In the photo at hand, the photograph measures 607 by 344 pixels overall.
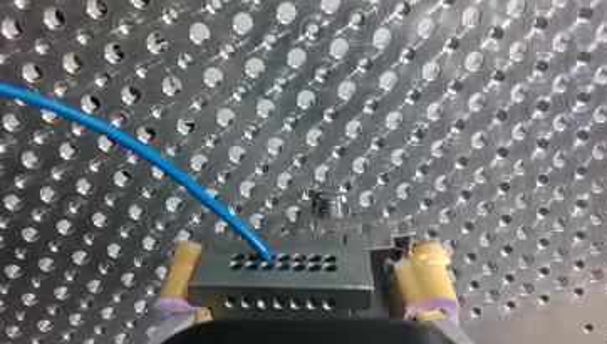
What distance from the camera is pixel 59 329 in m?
0.30

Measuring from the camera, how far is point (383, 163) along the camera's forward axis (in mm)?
255

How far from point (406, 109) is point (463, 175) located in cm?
4.8

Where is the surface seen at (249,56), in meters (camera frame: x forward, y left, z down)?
(0.232, 0.025, -0.053)

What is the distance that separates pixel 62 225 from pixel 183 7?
13.4 cm

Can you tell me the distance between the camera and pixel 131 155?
25.0cm

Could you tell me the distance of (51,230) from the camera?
0.880 feet

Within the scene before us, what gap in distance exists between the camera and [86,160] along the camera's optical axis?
250 mm

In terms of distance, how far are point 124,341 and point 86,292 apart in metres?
0.04

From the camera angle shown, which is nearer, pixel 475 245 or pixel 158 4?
pixel 158 4

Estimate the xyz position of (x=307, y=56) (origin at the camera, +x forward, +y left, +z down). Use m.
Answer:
(0.233, -0.002, -0.053)

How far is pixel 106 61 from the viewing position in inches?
9.08

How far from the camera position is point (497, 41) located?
232 mm

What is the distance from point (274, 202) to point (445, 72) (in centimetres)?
10.6

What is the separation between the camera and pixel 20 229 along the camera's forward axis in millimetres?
267

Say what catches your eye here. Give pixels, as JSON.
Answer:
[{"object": "grey connector", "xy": [282, 284]}, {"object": "blue cable", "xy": [116, 135]}]

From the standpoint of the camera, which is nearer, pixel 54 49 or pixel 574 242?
pixel 54 49
